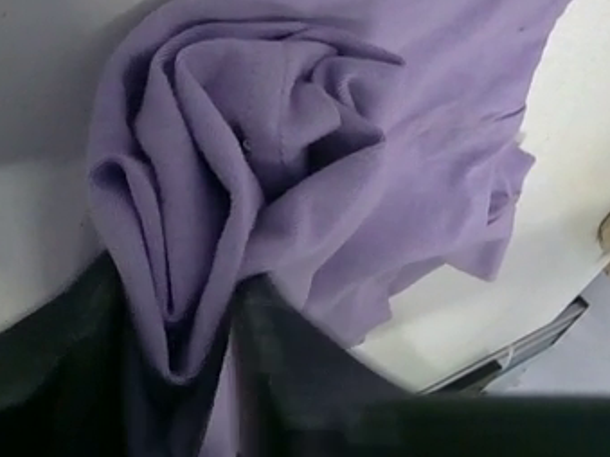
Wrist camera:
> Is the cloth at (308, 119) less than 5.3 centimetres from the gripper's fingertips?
yes
